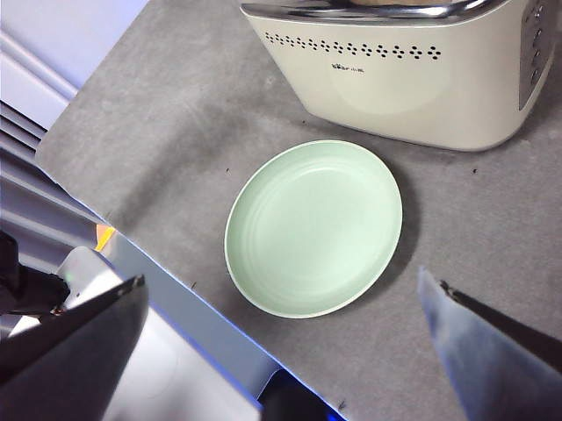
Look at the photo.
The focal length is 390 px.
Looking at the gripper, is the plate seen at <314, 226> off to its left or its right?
right
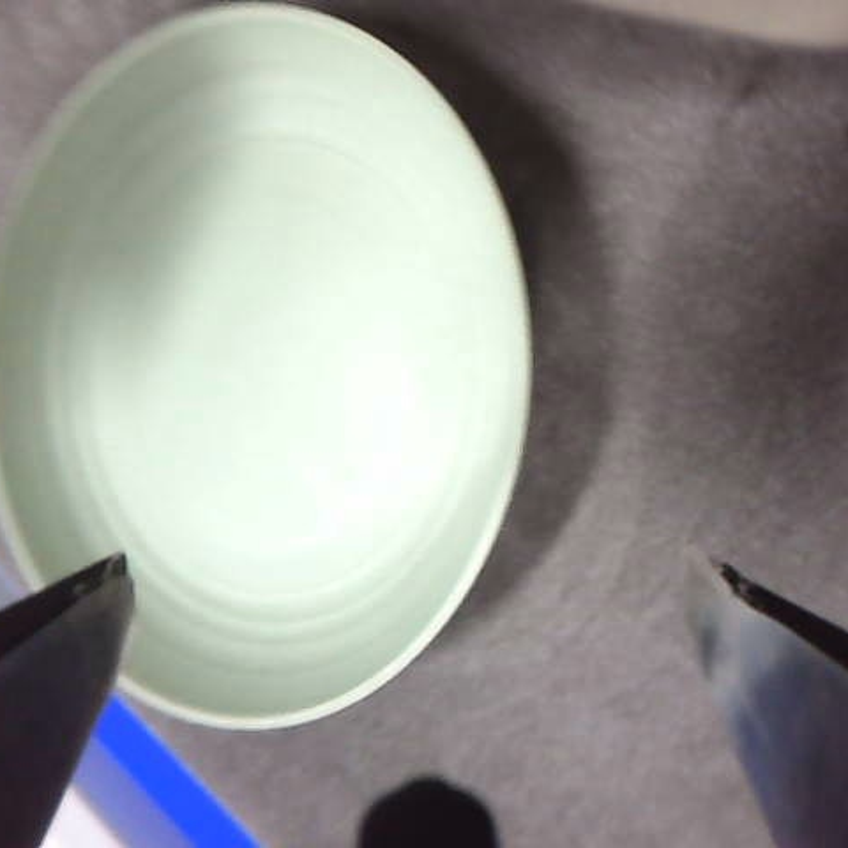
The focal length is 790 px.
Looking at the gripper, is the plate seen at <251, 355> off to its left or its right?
left
